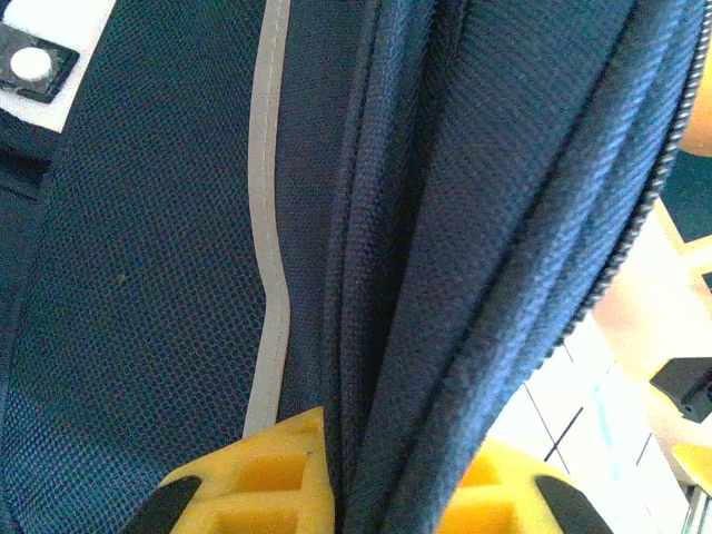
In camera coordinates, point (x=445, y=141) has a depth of 6.1 cm.
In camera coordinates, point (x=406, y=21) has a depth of 6.4 cm.
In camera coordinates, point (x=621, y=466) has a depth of 48.9 cm.
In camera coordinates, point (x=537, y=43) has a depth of 5.6 cm.
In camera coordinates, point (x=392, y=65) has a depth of 6.4 cm.
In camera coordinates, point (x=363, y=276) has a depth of 6.5 cm.
